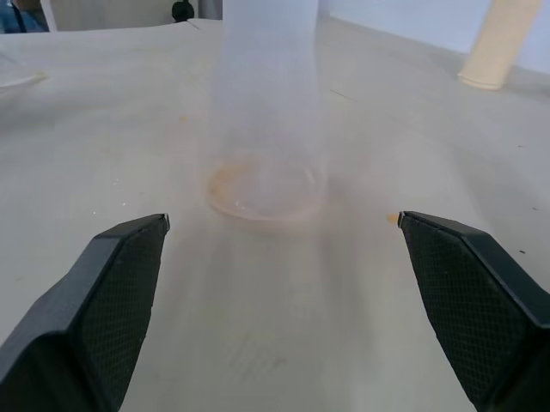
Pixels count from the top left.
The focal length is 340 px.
What's the depth to point (x=112, y=371)? Roughly 6.5cm
What's the depth to point (x=474, y=338)? Roughly 6.8cm
What's the depth to point (x=106, y=275)? Roughly 6.3cm
What's the depth to point (x=459, y=307)? Roughly 7.2cm
What's the depth to point (x=235, y=372)? Roughly 13.4cm
What's the depth to point (x=166, y=216)? Roughly 10.3cm
